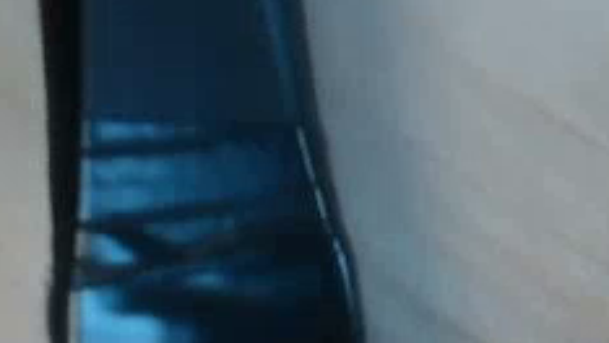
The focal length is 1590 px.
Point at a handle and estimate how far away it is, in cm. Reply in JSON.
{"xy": [201, 302], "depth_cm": 12.6}
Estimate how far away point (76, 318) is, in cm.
12.6
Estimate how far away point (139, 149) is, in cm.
12.6
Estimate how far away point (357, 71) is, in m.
0.153
